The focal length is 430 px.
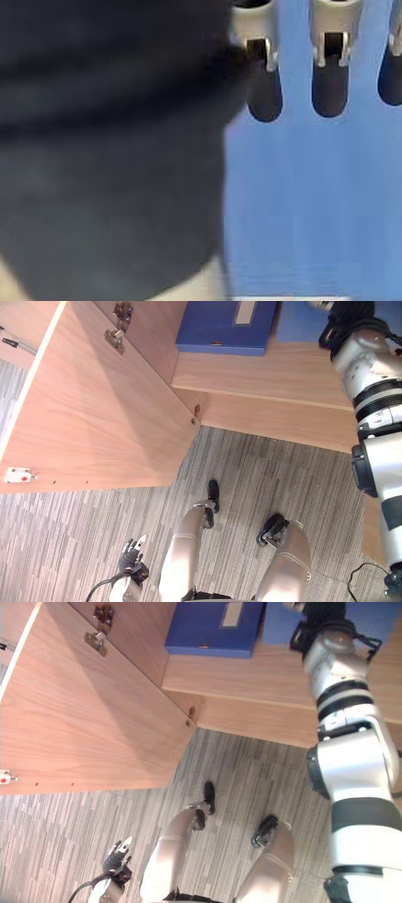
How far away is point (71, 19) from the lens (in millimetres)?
47

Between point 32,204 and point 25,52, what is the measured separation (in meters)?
0.022

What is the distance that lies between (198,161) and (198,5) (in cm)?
2.0

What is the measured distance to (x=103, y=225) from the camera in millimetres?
59

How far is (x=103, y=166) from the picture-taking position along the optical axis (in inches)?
2.20

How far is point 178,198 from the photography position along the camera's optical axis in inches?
2.38

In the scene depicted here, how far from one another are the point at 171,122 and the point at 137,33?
0.011m

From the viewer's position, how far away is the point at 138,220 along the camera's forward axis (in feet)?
0.195

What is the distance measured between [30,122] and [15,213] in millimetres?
14

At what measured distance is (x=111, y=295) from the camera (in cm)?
6.4

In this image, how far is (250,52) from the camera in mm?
133

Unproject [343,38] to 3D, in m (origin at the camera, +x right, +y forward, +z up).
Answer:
(0.045, 0.137, 0.035)

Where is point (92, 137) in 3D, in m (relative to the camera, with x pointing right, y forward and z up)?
(-0.012, 0.055, 0.001)

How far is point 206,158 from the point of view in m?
0.062

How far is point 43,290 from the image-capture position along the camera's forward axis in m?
0.067

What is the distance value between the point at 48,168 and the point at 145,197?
12mm

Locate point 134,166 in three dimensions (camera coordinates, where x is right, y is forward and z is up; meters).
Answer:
(-0.008, 0.057, -0.002)
